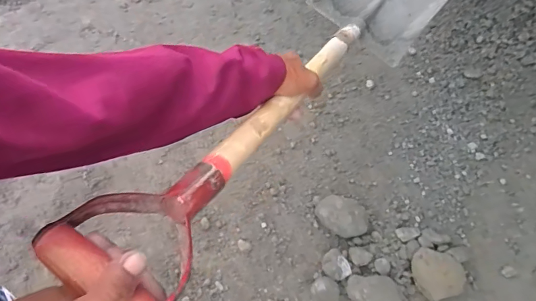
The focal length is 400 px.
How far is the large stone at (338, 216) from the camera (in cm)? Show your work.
Opposite edges: (315, 215), (368, 215)
Physical size ≈ 17.1 cm
Size in the image = 368 - 315 = 53 px
Depth = focal length * physical size / size in the image = 400 * 17.1 / 53 = 129.1 cm
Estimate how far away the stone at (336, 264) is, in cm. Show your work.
Opposite edges: (325, 253), (347, 278)
Physical size ≈ 10.2 cm
Size in the image = sqrt((347 - 325)^2 + (278 - 253)^2) = 33 px
Depth = focal length * physical size / size in the image = 400 * 10.2 / 33 = 123.6 cm
